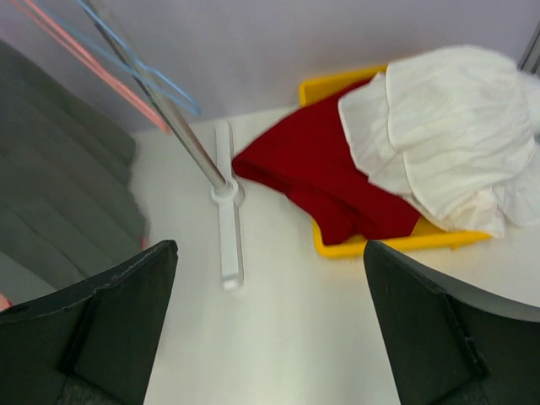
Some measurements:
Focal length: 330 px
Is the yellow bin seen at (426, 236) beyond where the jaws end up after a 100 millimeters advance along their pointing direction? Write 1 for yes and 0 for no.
1
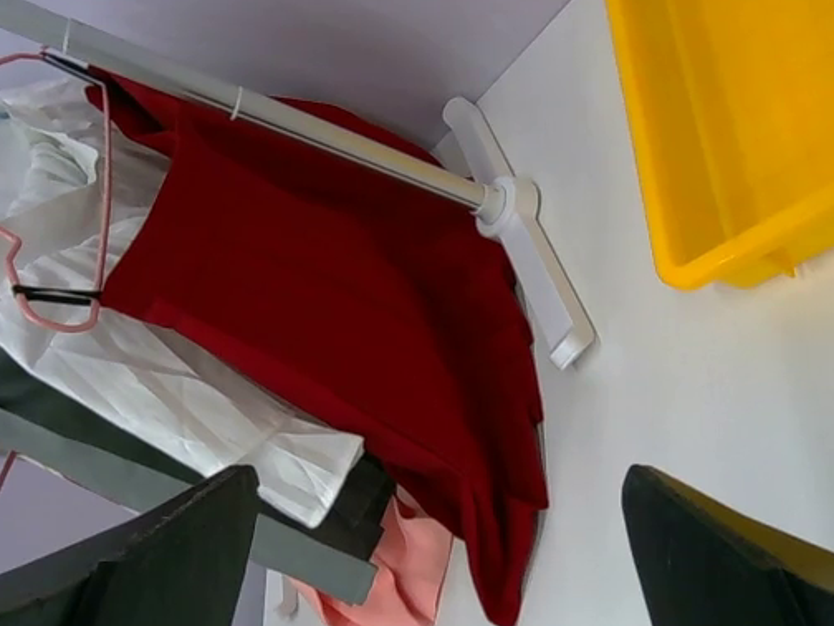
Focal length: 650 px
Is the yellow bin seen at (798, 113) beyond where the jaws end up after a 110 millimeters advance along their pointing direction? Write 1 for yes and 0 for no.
1
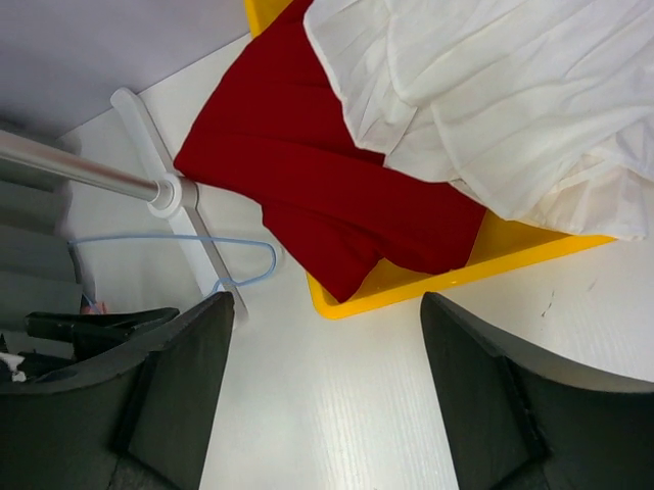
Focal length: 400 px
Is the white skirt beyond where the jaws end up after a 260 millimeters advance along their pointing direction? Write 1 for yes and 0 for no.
0
